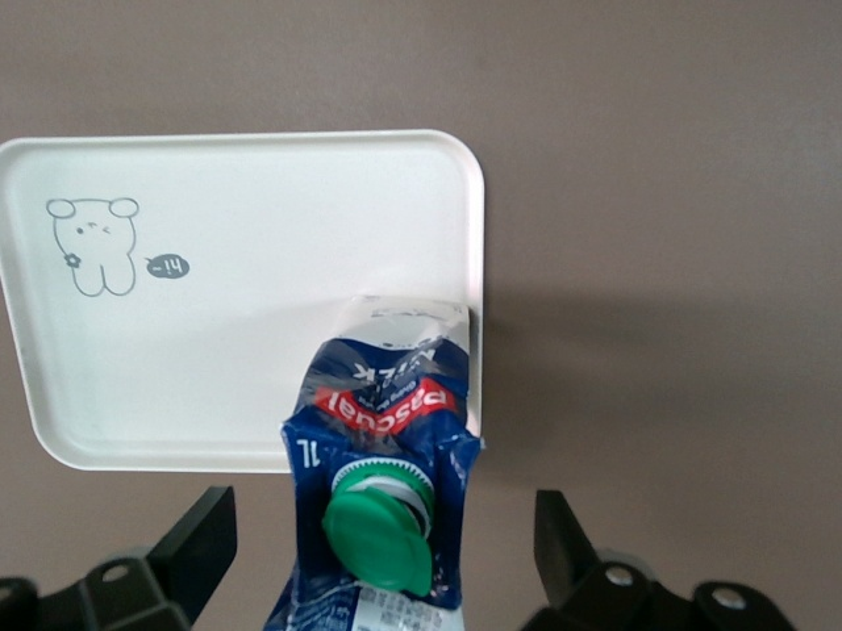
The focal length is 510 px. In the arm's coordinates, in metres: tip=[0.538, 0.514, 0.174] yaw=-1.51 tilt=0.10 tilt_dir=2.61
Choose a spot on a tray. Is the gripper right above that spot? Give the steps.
Tray: at (237, 342)
Where the gripper would land: (390, 502)
Gap right in the image ≈ -0.121 m
Gap up in the image ≈ 0.009 m
Image right, in the arm's axes = (cos(yaw), sin(yaw)) = (cos(-1.51), sin(-1.51)) = (0.061, -0.998)
Image up, in the arm's axes = (-sin(yaw), cos(yaw)) = (0.998, 0.061)
Move = gap right · image right + gap up · image up = -0.121 · (0.061, -0.998) + 0.009 · (0.998, 0.061) = (0.002, 0.121) m
New position = tip + move = (0.538, 0.514) + (0.002, 0.121) = (0.540, 0.635) m
Distance to move = √(0.002² + 0.121²) = 0.121 m
Lined up (within 0.02 m)? 0.121 ≥ 0.02, so no
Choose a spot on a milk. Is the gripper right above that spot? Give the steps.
Milk: at (382, 409)
Where the gripper would land: (390, 502)
Gap right in the image ≈ -0.003 m
Gap up in the image ≈ 0.028 m
Image right, in the arm's axes = (cos(yaw), sin(yaw)) = (cos(-1.51), sin(-1.51)) = (0.061, -0.998)
Image up, in the arm's axes = (-sin(yaw), cos(yaw)) = (0.998, 0.061)
Move = gap right · image right + gap up · image up = -0.003 · (0.061, -0.998) + 0.028 · (0.998, 0.061) = (0.028, 0.005) m
New position = tip + move = (0.538, 0.514) + (0.028, 0.005) = (0.566, 0.519) m
Distance to move = √(0.028² + 0.005²) = 0.028 m
Lined up (within 0.02 m)? 0.028 ≥ 0.02, so no
